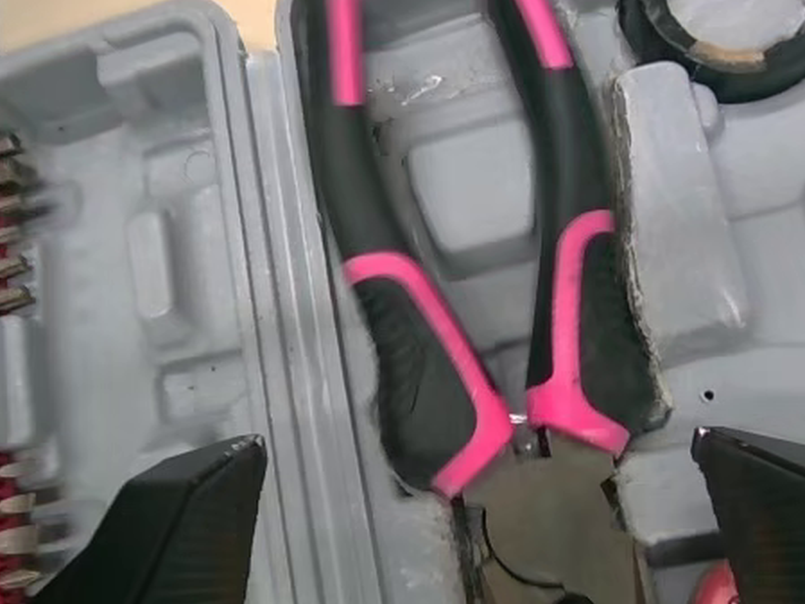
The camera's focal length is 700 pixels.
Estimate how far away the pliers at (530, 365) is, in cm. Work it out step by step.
True span ≈ 5.0 cm
Endpoints: (376, 399), (641, 342)
Span in pixels = √((641 − 376)² + (399 − 342)²) = 271 px
Depth = focal length × true span ÷ span in pixels = 700 × 5.0 ÷ 271 = 12.9 cm
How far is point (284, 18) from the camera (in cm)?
15.1
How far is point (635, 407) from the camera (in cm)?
12.6
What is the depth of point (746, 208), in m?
0.137
